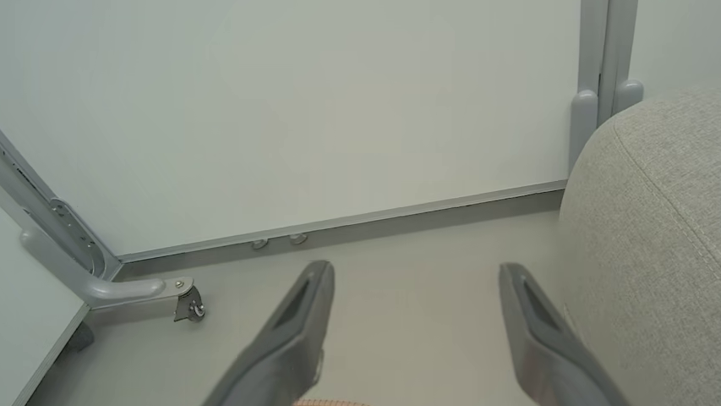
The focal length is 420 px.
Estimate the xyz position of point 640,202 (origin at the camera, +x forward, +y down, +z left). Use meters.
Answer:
(0.296, -0.001, -0.213)

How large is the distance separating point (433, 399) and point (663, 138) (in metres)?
0.417

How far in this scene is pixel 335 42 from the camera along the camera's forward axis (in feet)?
2.045

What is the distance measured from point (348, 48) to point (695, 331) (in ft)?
1.794

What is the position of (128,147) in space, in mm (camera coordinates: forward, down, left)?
(758, -93, 396)

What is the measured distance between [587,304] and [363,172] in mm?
457

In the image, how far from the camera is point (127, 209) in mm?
843

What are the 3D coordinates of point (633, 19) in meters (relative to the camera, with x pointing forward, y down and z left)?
(0.562, -0.258, -0.382)

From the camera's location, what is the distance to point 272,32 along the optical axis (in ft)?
2.048

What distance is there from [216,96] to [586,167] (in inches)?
21.66

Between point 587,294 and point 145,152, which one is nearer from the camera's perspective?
point 587,294

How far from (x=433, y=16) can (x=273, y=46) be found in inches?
9.17

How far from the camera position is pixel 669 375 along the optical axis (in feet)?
0.754

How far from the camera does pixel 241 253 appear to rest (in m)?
0.944

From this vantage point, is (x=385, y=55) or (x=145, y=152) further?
(x=145, y=152)

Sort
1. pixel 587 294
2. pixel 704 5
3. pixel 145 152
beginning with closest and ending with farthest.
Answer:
pixel 587 294 < pixel 704 5 < pixel 145 152

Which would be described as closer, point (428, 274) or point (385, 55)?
point (385, 55)

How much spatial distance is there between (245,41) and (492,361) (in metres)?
0.580

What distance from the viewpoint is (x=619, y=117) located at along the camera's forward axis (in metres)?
0.382

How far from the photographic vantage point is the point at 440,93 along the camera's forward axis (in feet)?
2.129

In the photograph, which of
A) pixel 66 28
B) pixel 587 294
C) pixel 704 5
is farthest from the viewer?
pixel 66 28

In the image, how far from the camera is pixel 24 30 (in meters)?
0.653

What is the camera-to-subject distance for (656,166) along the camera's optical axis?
0.302 m
